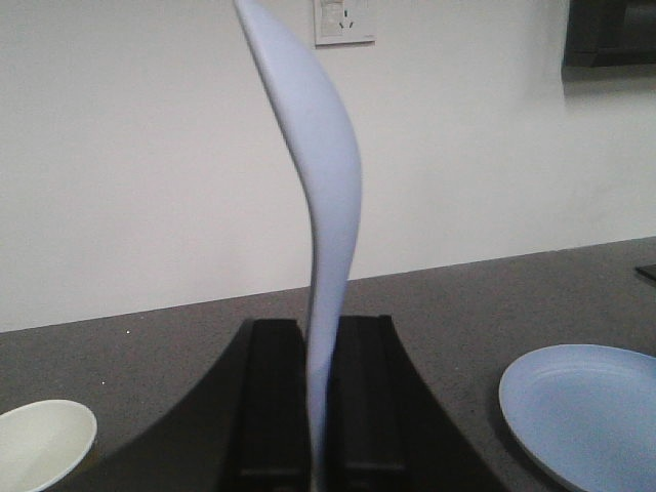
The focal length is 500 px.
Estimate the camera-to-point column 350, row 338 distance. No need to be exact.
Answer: about 4 in
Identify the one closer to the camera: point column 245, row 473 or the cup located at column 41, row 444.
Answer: point column 245, row 473
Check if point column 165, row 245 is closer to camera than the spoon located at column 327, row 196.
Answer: no
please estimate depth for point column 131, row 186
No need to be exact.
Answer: about 27 in
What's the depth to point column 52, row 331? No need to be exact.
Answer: about 28 in
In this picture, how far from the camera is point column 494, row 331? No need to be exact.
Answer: about 26 in
